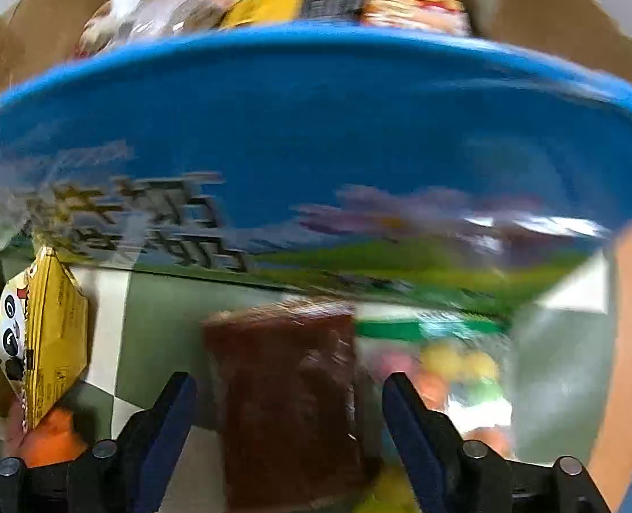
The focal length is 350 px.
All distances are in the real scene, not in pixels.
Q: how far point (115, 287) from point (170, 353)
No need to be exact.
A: 49 mm
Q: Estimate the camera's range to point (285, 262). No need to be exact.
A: I'd say 124 mm.
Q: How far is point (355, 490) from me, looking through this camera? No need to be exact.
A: Maybe 118 mm.
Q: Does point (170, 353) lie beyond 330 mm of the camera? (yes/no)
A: No.
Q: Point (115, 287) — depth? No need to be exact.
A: It's 163 mm away.
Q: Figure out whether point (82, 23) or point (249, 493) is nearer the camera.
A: Should be point (249, 493).
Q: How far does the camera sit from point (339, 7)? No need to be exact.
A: Roughly 183 mm.
